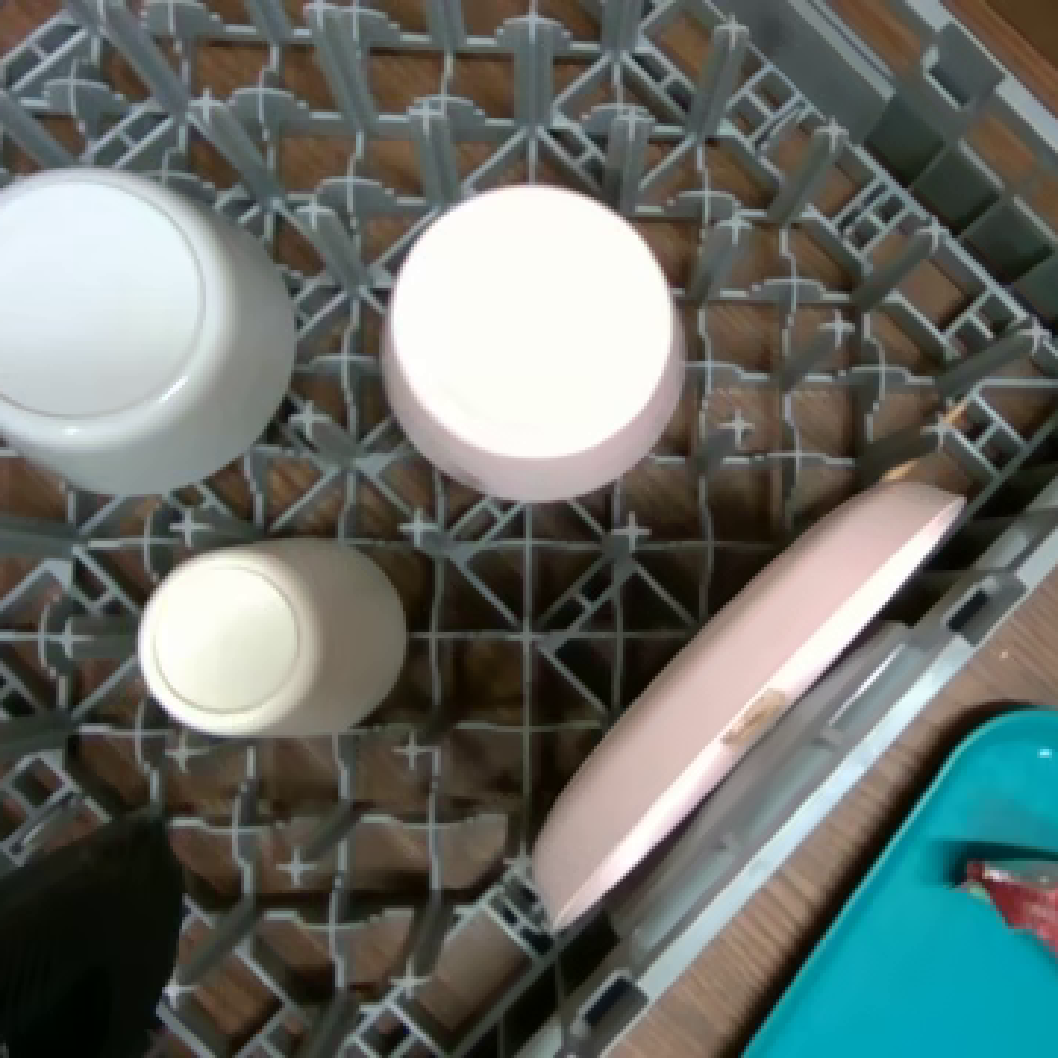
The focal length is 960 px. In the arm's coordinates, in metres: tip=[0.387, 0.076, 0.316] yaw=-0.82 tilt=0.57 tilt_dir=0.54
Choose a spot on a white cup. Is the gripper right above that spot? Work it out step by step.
White cup: at (113, 304)
Going straight down, the gripper lands at: (541, 683)
Gap right in the picture: about -0.146 m
Gap up in the picture: about 0.129 m
Picture right, in the arm's axes = (cos(yaw), sin(yaw)) = (cos(-0.82), sin(-0.82)) = (0.682, -0.731)
Picture up, in the arm's axes = (-sin(yaw), cos(yaw)) = (0.731, 0.682)
Move = gap right * picture right + gap up * picture up = -0.146 * (0.682, -0.731) + 0.129 * (0.731, 0.682) = (-0.005, 0.195) m
Target = tip + move = (0.387, 0.076) + (-0.005, 0.195) = (0.382, 0.271) m
Distance to move = sqrt((-0.005)^2 + 0.195^2) = 0.195 m
Lined up (within 0.02 m)? 0.195 >= 0.02, so no
